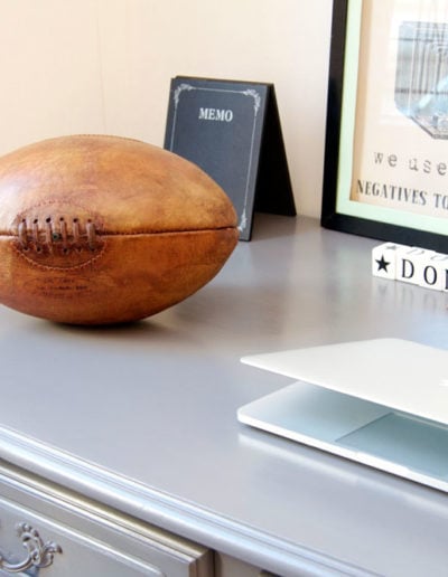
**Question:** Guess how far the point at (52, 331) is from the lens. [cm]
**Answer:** About 152.2 cm from the camera.

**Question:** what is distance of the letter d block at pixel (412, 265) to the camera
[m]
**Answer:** It's about 1.630 m away.

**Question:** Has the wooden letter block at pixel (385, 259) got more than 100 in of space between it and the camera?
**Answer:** nope

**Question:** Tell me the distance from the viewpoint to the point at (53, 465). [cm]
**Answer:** Around 127.1 cm.

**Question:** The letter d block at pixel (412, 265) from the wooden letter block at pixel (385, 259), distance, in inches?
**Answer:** Best guess: 1.4 in.

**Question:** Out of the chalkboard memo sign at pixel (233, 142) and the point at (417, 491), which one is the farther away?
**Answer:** The chalkboard memo sign at pixel (233, 142), it's more distant.

